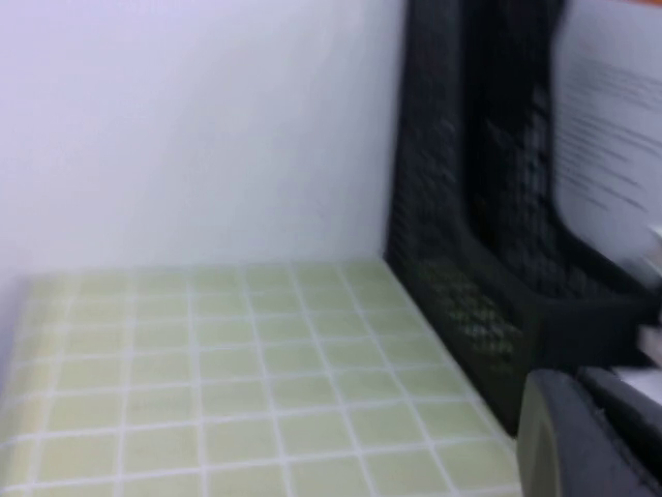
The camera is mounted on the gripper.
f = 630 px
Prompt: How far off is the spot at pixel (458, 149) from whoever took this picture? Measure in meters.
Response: 0.523

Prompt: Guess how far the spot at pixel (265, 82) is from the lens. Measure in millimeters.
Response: 579

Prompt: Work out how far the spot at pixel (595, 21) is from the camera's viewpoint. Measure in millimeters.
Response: 455

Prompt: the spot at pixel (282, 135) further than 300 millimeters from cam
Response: Yes.

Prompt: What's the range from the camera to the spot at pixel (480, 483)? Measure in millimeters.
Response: 408

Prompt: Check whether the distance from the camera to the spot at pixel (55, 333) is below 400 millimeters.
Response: No.

